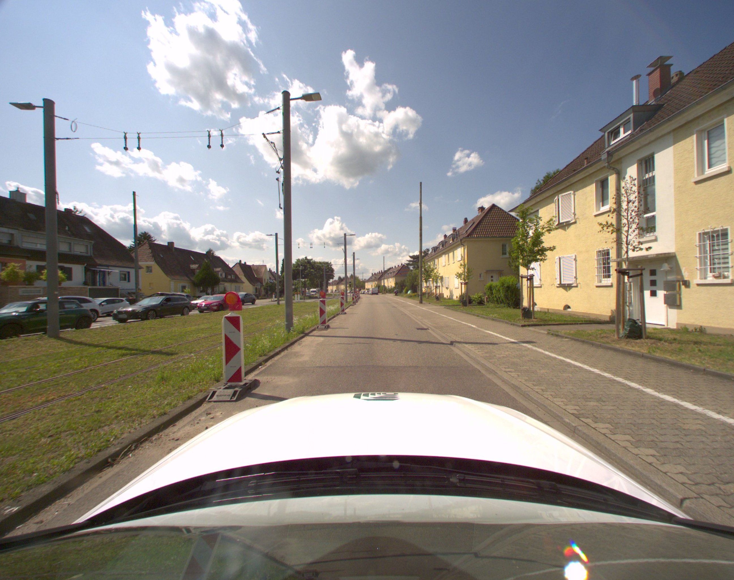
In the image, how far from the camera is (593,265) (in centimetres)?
1159

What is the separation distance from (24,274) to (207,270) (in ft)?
85.3

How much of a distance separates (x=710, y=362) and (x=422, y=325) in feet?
24.8

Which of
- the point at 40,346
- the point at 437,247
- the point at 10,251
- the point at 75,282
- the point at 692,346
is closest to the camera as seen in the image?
the point at 692,346

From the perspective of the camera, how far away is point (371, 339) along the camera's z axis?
8.17 meters

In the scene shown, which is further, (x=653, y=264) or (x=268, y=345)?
(x=653, y=264)

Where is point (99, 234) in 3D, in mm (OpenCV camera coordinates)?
(-33233, -6421, 33453)

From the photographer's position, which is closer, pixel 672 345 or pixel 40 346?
pixel 672 345

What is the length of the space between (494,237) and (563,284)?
584 inches

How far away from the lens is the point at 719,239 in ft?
24.6

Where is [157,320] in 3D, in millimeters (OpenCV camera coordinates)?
(-11744, 1716, 15052)

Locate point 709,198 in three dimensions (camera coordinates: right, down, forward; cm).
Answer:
(927, -243, 754)

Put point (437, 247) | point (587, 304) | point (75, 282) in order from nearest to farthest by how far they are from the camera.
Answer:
1. point (587, 304)
2. point (75, 282)
3. point (437, 247)

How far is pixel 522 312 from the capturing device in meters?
11.4

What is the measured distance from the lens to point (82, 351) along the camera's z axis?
7936 mm

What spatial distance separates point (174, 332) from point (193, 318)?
217 inches

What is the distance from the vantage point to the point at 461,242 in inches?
1132

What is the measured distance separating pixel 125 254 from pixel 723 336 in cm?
4944

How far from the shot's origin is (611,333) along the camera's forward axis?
281 inches

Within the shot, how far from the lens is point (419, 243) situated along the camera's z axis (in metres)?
27.5

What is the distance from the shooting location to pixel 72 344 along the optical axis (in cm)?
905

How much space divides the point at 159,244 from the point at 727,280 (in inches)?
2306

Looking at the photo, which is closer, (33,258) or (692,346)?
(692,346)
